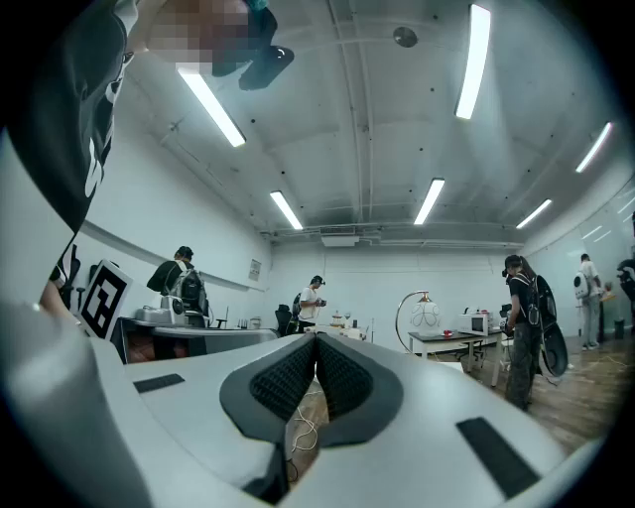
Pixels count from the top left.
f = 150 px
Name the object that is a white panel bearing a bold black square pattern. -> A fiducial marker
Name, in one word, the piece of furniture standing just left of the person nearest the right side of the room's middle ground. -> Table
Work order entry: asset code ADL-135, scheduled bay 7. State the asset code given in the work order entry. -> The asset code is ADL-135.
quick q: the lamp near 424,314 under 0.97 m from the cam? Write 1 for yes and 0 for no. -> 1
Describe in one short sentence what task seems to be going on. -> Several people wearing backpacks are working at separate stations in a large white room.
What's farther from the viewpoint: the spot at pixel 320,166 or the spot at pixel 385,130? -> The spot at pixel 320,166
